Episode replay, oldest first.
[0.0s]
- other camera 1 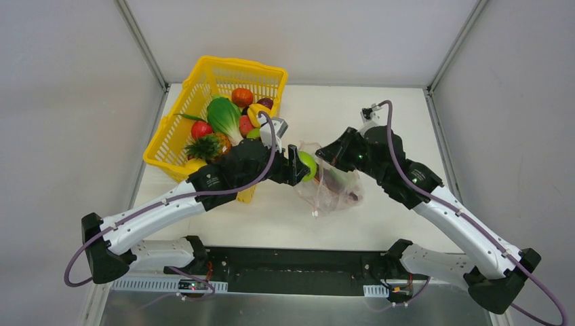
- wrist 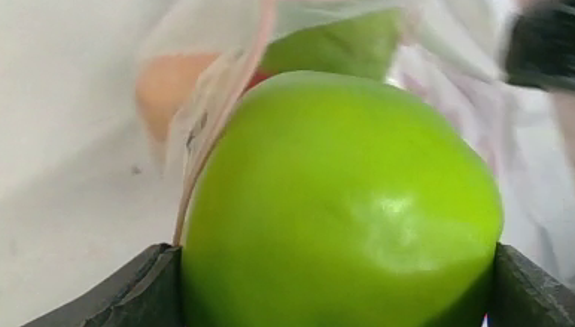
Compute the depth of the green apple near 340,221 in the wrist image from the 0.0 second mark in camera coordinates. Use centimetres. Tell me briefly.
Its depth is about 12.2 centimeters.
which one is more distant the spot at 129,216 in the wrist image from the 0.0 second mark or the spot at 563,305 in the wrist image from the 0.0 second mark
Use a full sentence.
I'd go with the spot at 129,216 in the wrist image from the 0.0 second mark.
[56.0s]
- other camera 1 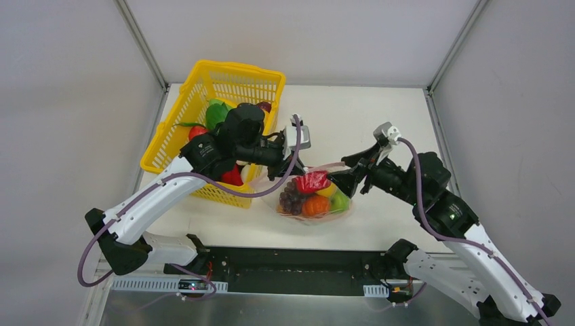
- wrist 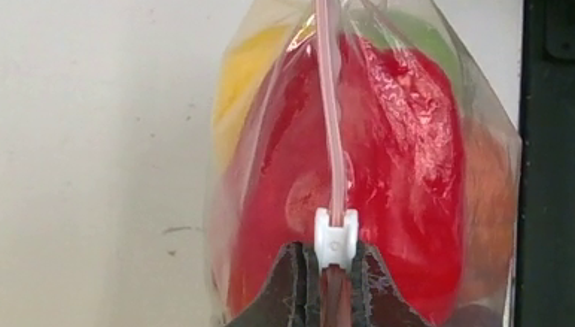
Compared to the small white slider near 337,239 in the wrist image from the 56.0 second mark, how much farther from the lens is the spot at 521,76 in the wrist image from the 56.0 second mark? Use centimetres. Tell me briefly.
Close to 34.4 centimeters.
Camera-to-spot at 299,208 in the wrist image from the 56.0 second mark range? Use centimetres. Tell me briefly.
Depth: 15.9 centimeters.
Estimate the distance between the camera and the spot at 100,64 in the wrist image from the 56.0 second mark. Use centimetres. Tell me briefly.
Roughly 49.6 centimeters.
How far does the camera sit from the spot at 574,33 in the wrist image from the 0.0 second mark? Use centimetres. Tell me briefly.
The depth is 12.5 centimeters.
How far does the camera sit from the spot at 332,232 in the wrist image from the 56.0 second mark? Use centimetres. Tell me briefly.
13.6 centimeters or so.
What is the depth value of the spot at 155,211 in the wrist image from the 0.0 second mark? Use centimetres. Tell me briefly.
39.1 centimeters, roughly.
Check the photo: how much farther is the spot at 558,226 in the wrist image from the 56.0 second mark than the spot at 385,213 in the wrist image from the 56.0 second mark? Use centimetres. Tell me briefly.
About 28.4 centimeters further away.
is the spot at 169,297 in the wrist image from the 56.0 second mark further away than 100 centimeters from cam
nope
